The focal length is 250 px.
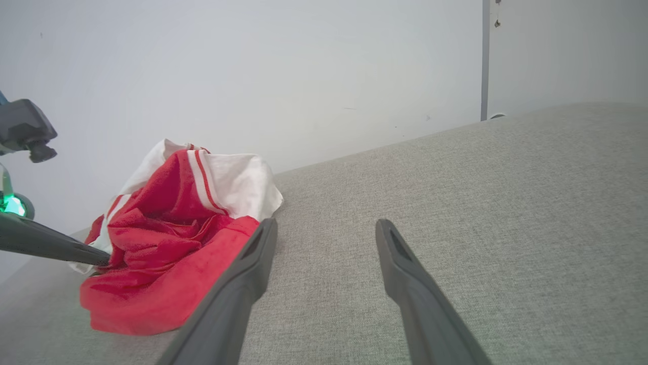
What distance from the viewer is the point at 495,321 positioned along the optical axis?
0.447 feet

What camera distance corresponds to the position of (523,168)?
9.02 inches

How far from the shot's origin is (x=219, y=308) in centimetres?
6.8

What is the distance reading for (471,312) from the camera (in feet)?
0.472

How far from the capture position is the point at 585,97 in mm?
521

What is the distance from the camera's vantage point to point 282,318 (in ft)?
0.578

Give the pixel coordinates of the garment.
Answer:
(166,243)

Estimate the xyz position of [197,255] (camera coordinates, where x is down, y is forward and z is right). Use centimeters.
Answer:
(6.2, 20.8, -10.5)

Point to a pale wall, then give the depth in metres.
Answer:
[253, 76], 0.485 metres

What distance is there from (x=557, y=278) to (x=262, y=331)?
0.617 ft

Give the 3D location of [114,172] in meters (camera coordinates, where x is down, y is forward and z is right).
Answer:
(-0.022, 0.610, -0.515)

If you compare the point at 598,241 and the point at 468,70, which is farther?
the point at 468,70

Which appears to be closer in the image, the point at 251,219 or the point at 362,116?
the point at 251,219

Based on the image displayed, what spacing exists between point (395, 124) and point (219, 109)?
364mm

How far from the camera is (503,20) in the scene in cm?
46.6

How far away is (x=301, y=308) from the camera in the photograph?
17.6cm

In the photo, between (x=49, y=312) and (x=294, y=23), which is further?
(x=294, y=23)

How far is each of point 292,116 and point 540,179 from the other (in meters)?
0.418

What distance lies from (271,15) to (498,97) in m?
0.490
